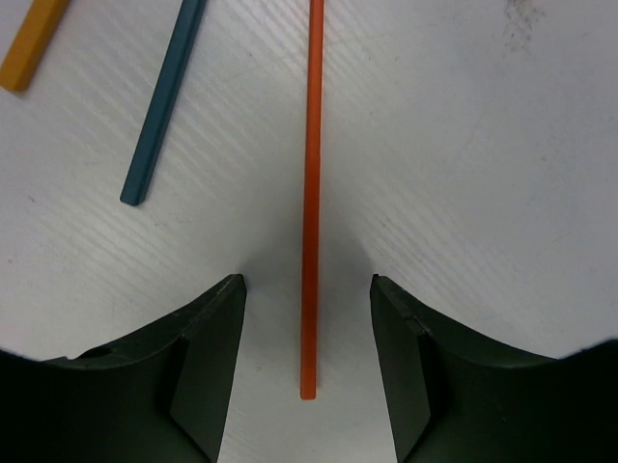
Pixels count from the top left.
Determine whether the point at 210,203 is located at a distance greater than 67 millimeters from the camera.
yep
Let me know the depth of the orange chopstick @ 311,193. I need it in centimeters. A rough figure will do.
approximately 14 centimeters
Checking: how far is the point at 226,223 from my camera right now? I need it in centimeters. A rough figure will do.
approximately 14 centimeters
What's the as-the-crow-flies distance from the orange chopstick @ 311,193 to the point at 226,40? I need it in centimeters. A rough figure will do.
approximately 6 centimeters
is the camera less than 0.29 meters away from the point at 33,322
yep
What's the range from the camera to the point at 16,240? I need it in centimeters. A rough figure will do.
approximately 14 centimeters
